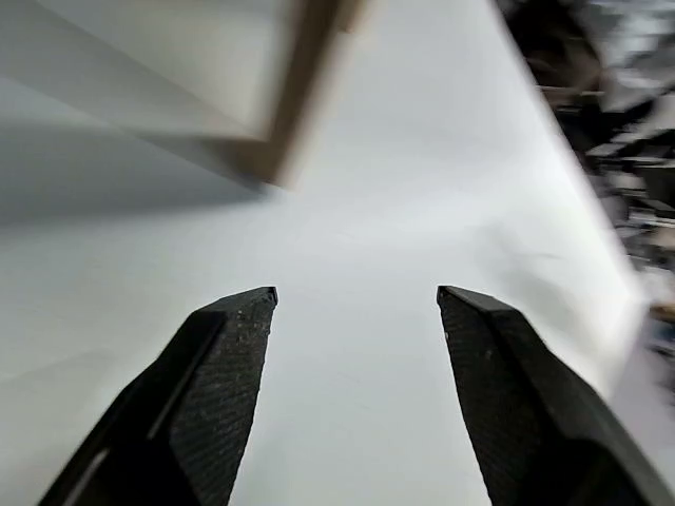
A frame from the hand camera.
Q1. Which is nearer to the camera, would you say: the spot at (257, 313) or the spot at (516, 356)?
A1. spot at (516, 356)

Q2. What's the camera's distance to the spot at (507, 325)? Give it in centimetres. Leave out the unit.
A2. 6.8

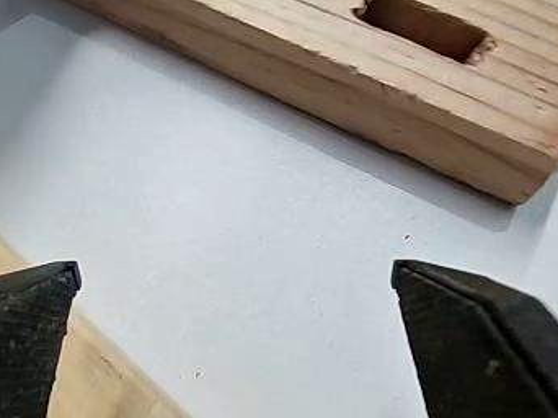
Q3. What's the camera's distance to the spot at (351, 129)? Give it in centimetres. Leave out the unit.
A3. 17.1

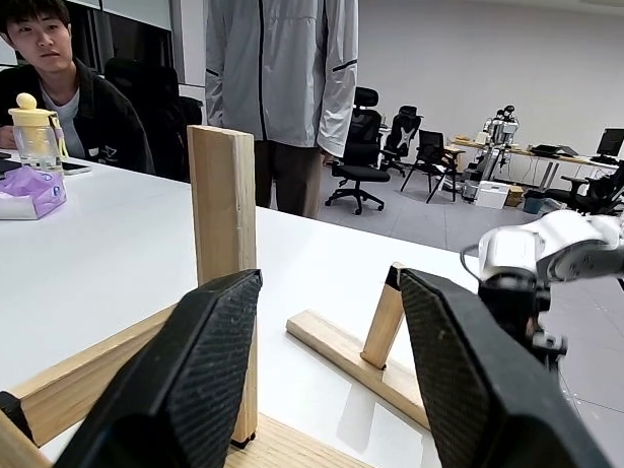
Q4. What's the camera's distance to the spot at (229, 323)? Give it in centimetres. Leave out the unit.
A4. 7.4

